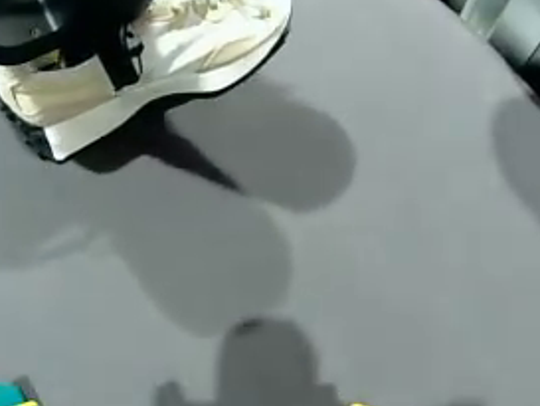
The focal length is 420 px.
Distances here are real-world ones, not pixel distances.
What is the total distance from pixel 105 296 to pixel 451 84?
0.40 m

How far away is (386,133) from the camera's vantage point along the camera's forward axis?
37.6 cm

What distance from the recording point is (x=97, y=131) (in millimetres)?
337

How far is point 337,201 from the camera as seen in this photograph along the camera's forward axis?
34.2cm

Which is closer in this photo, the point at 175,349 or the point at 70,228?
the point at 175,349

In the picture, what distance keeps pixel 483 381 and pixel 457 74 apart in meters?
0.32

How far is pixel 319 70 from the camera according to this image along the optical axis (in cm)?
40.0

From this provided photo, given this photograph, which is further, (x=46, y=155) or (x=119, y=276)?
(x=46, y=155)

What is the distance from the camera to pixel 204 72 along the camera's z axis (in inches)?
13.99

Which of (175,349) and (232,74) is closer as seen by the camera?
(175,349)

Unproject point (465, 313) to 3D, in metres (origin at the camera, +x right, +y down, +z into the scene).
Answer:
(0.165, 0.085, 0.313)

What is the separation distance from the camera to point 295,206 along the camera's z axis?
1.104ft

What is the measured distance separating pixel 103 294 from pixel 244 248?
11.3 cm

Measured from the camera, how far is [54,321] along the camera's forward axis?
0.28 meters

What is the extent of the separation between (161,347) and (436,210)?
10.01 inches

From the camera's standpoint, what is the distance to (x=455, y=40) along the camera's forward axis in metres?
0.45

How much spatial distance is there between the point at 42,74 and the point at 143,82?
8.5cm

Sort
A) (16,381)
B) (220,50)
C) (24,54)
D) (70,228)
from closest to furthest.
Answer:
(24,54)
(16,381)
(70,228)
(220,50)

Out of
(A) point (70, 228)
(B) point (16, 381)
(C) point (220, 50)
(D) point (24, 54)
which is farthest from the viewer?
(C) point (220, 50)

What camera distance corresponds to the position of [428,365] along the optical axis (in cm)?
29.3

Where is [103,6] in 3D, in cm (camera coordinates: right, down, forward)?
(-8.6, -11.1, 20.0)

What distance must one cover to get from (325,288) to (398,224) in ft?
0.28

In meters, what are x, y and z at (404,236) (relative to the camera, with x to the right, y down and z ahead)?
(0.112, 0.025, 0.335)
